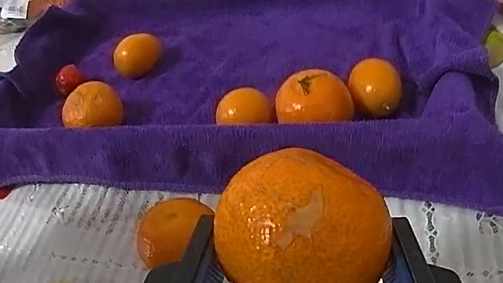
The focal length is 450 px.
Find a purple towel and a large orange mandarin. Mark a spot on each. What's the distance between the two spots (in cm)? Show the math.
Purple towel: pixel (227, 34), depth ≈ 37.5 cm
Large orange mandarin: pixel (301, 229), depth ≈ 9.8 cm
Gap across the image ≈ 11.3 cm
Depth gap = 37.5 − 9.8 = 27.7 cm
Straight-line distance = √(gap across the image² + depth gap²) = √(11.3² + 27.7²) = 29.9 cm
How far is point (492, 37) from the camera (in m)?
0.328
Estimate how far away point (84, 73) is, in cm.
33.0
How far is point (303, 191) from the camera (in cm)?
10.3
